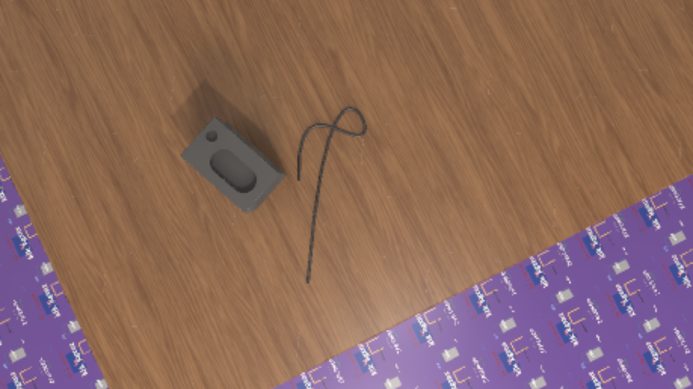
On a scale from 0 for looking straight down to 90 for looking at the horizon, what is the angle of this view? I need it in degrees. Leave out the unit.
1
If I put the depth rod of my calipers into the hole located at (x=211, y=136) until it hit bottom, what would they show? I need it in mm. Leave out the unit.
6
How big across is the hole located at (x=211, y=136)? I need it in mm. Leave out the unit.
11
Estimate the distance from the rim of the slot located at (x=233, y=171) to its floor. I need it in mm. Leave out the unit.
10
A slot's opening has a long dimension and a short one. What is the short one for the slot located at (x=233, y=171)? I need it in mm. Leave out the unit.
25
